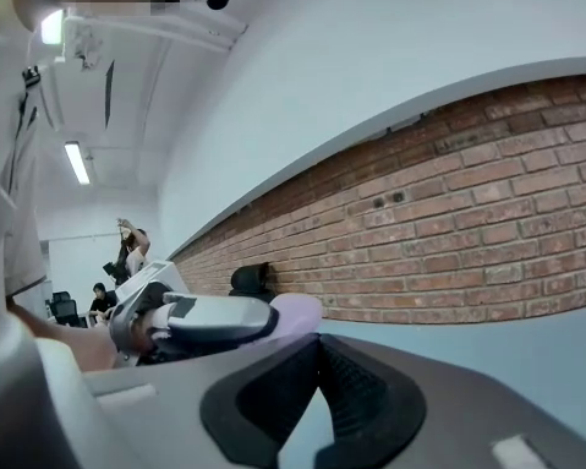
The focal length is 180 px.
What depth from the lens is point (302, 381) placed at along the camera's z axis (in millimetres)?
85

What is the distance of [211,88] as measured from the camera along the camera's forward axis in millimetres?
1362

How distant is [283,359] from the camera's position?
7.5 centimetres

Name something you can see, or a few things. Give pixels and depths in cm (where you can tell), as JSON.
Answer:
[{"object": "bar", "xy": [293, 312], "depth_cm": 11.7}, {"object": "brick wall", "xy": [514, 218]}]

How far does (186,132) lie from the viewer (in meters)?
1.847

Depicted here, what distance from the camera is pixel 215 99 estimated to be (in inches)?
49.82

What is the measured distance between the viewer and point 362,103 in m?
0.463

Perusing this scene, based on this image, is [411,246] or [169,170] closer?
[411,246]

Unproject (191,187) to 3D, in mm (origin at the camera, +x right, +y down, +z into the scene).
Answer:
(-972, -442, 1671)

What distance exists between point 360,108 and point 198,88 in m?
2.050

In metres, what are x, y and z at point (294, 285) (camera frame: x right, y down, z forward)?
(0.003, 0.260, 0.913)

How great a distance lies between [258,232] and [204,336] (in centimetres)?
101.5

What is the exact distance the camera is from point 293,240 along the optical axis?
2.950ft

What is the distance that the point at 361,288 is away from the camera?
2.111ft

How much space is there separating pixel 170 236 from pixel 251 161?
2.411 meters

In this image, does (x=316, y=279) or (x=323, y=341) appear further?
(x=316, y=279)

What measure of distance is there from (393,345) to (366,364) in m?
0.527

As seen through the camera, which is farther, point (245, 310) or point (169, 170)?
point (169, 170)
